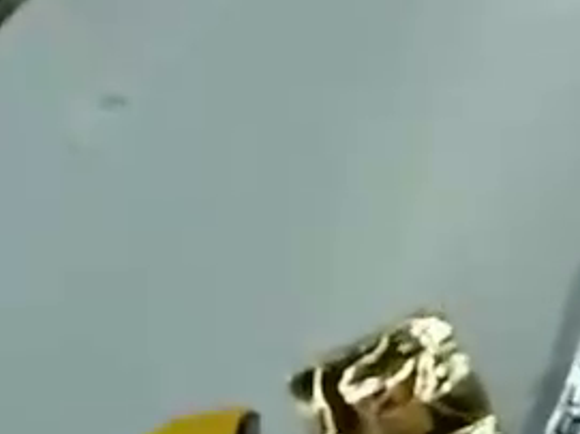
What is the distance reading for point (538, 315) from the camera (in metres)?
0.144

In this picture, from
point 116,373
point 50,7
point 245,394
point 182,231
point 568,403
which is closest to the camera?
point 568,403

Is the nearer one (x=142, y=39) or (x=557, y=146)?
(x=557, y=146)

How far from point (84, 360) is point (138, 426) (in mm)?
50

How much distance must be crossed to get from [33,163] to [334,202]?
0.867ft

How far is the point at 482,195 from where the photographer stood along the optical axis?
17.7 centimetres

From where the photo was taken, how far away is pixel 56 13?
1.735 ft

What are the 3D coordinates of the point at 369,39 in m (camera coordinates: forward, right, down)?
(0.257, 0.044, -0.107)

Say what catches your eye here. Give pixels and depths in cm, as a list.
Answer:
- gold foil sachet (399, 411): 14.7 cm

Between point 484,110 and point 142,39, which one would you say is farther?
point 142,39

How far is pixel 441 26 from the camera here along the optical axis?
0.798 feet

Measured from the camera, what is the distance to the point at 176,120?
0.909 ft

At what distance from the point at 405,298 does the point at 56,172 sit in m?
0.263

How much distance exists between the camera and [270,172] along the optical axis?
0.741ft

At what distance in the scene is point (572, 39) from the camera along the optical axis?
206mm

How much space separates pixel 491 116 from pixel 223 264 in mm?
143

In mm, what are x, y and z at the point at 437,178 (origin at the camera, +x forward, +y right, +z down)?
(190, 64, -17)

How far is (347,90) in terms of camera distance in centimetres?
23.8
